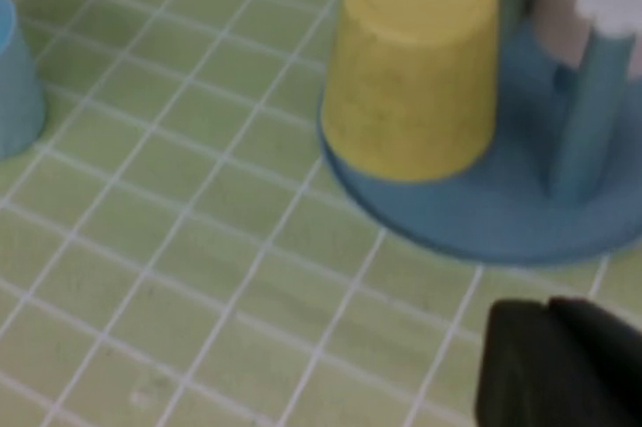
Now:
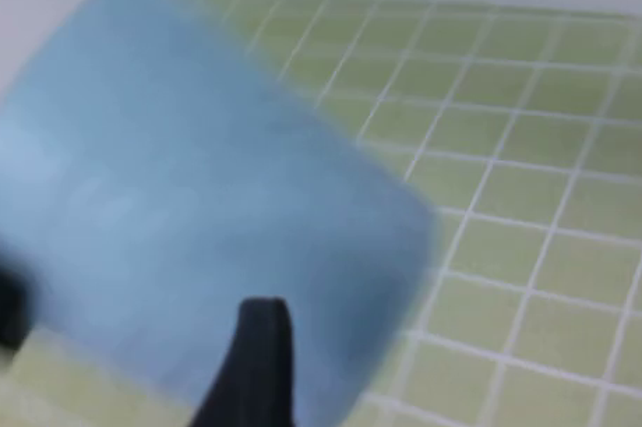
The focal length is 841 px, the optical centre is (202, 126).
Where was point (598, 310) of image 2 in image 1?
[320, 13]
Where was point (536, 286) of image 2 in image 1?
out of view
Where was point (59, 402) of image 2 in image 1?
out of view
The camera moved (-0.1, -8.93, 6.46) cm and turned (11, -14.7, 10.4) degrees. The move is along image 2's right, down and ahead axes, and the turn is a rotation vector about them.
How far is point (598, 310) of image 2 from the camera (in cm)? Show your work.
Same point in image 1: (320, 13)
Lens distortion: small
With the camera's turn undone = (320, 13) rotated by (-11, 14.7, -10.4) degrees = (541, 132)
Shift in y = 132 - 310 = -178 px
Pixels from centre = 132 - 126 = 6 px
Depth = (focal length * move down - pixels from centre * move ahead) / shift = (841 * (-8.93) - 6 * 6.46) / (-178) = (-7510.13 - 38.76) / (-178) = -7548.89 / (-178) = 42.4 cm
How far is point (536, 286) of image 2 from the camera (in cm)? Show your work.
Same point in image 1: out of view, so can't triangulate
Depth: about 44.9 cm
